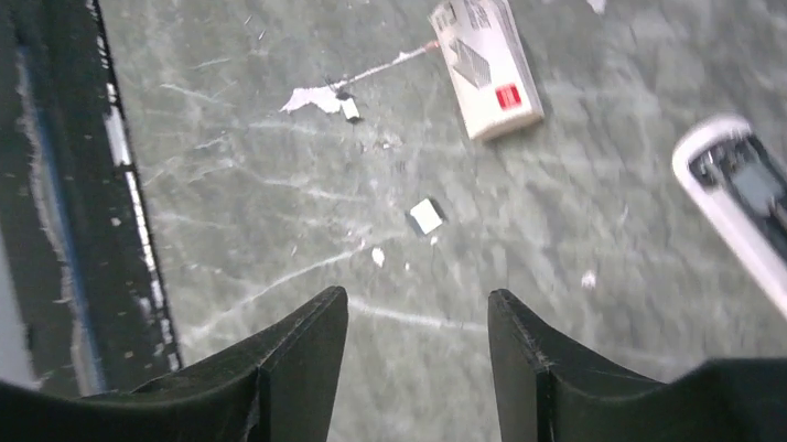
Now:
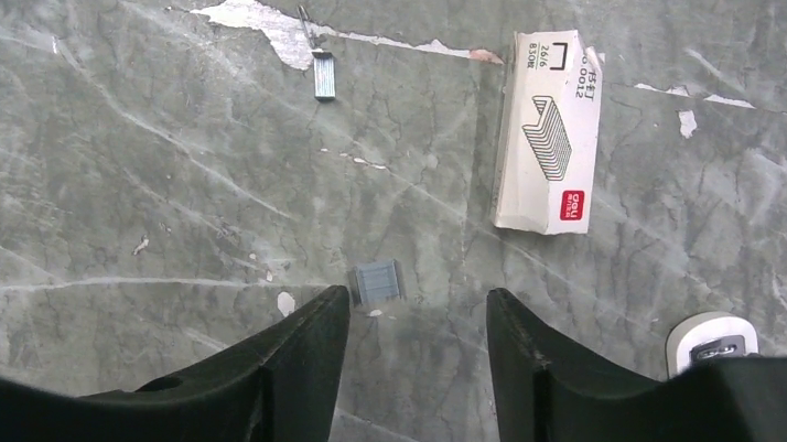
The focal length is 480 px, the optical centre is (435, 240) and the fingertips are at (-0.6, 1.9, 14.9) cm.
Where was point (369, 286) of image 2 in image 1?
[421, 223]
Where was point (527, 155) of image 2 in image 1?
[462, 82]
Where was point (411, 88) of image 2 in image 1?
[398, 88]
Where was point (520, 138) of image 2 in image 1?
[454, 74]
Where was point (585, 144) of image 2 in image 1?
[499, 55]
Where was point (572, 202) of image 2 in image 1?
[506, 93]
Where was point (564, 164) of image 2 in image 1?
[487, 73]
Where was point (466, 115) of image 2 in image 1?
[437, 85]
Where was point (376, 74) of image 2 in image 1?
[376, 91]
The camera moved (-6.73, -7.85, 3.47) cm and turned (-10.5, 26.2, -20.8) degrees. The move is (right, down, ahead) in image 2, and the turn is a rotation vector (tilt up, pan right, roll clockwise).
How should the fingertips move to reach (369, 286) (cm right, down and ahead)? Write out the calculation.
Match in image 1: (421, 223)
Lens distortion: small
Corrected for the turn = (421, 223) rotated by (10.5, -26.2, 20.8) degrees = (209, 77)
Shift in y = 77 - 286 = -209 px
Pixels from centre = 77 - 240 = -163 px
Depth = (focal length * move down - pixels from centre * move ahead) / shift = (480 * (-7.85) - (-163) * 3.47) / (-209) = (-3768 - (-565.61)) / (-209) = -3202.39 / (-209) = 15.3 cm
Right of the camera = (x - centre x) * depth / focal length = (369 - 435) * 15.3 / 480 = -2.1 cm
Down from the camera = (y - centre y) * depth / focal length = (286 - 240) * 15.3 / 480 = 1.5 cm
Offset = (right, down, depth) - fingertips = (-2.1, 1.5, 15.3) - (-0.6, 1.9, 14.9) = (-1.5, -0.4, 0.4) cm
Would the fingertips close on that exact spot? maybe
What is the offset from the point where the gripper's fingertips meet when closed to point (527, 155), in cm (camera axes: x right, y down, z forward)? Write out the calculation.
Match in image 1: (462, 82)
Lens distortion: small
Corrected for the turn = (462, 82) rotated by (10.5, -26.2, 20.8) degrees = (312, -54)
Shift in x = 312 - 527 = -215 px
Pixels from centre = 312 - 435 = -123 px
Depth = (focal length * move right - pixels from centre * move ahead) / shift = (480 * (-6.73) - (-123) * 3.47) / (-215) = (-3230.4 - (-426.81)) / (-215) = -2803.59 / (-215) = 13.0 cm
Right of the camera = (x - centre x) * depth / focal length = (527 - 435) * 13.0 / 480 = 2.5 cm
Down from the camera = (y - centre y) * depth / focal length = (155 - 240) * 13.0 / 480 = -2.3 cm
Offset = (right, down, depth) - fingertips = (2.5, -2.3, 13.0) - (-0.6, 1.9, 14.9) = (3.1, -4.2, -1.9) cm
Would the fingertips close on that exact spot? no
